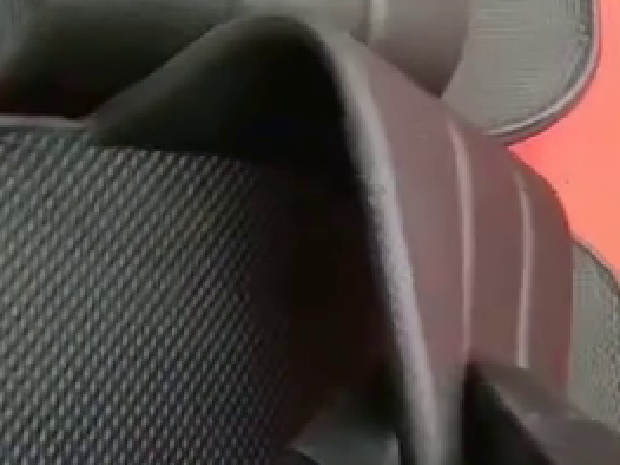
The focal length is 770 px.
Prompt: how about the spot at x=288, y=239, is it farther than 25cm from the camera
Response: No.

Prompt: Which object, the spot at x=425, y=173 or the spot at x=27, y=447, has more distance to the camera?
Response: The spot at x=27, y=447, it's more distant.

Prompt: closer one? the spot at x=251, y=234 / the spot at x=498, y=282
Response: Pretty sure it's the spot at x=498, y=282.

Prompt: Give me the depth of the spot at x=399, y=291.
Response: It's roughly 8.6cm from the lens.

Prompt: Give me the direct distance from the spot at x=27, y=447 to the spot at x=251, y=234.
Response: About 5.3cm apart.

